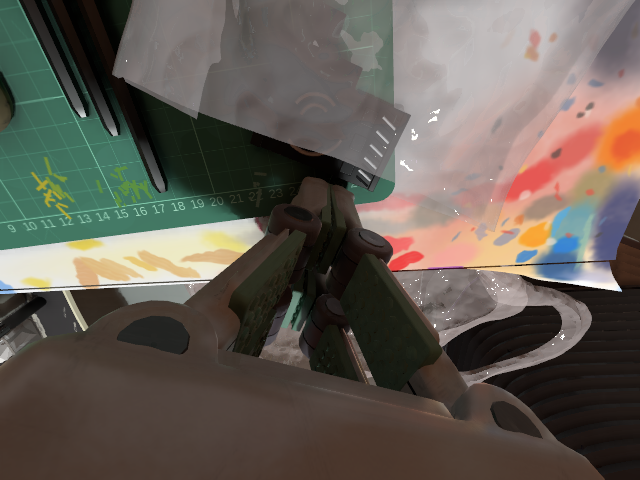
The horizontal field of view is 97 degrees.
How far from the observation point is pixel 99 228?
0.15m

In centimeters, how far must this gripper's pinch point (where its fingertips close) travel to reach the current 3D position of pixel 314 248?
3.3

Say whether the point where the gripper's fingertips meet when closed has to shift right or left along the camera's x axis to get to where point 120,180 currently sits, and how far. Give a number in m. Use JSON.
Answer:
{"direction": "left", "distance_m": 0.092}

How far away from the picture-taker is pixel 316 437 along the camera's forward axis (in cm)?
3.1

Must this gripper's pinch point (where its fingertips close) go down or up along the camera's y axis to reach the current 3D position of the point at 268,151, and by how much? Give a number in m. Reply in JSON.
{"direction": "up", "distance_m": 0.042}

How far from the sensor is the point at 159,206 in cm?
14.1

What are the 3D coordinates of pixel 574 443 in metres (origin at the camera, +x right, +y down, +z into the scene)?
(0.376, 0.301, 0.416)

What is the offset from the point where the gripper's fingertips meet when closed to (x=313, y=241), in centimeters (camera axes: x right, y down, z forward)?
(0.2, -0.1, -4.4)

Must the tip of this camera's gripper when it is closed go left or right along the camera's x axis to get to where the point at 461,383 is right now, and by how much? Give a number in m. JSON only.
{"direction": "right", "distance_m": 0.033}

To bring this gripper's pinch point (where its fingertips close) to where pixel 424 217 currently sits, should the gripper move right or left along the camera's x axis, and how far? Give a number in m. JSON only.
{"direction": "right", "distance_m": 0.058}

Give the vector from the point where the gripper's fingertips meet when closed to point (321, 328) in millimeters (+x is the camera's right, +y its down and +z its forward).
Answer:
(5, 29, -30)

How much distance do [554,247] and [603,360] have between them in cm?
56.7

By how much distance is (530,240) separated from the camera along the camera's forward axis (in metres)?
0.15

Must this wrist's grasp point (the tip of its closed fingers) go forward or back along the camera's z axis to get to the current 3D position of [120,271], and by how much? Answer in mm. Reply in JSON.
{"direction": "forward", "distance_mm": 33}

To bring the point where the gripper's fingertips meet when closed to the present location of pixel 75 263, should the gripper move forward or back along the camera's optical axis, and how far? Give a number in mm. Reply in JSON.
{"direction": "forward", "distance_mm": 30}

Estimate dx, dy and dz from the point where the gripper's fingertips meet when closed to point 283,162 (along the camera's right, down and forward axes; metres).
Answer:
(-0.013, -0.038, 0.003)

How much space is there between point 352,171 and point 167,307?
104 millimetres

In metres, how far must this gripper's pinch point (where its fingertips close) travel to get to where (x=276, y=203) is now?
0.03

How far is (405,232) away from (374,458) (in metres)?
0.13

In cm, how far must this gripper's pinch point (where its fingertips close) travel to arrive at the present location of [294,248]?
5.9
